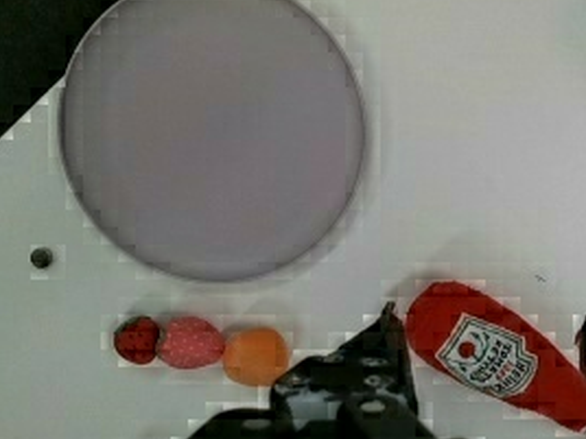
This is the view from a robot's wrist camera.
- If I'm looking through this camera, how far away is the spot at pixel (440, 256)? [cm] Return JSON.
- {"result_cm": 56.6}
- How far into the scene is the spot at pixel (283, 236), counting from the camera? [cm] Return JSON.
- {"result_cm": 55.6}
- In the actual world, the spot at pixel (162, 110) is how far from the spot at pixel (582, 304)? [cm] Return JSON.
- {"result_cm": 38.3}
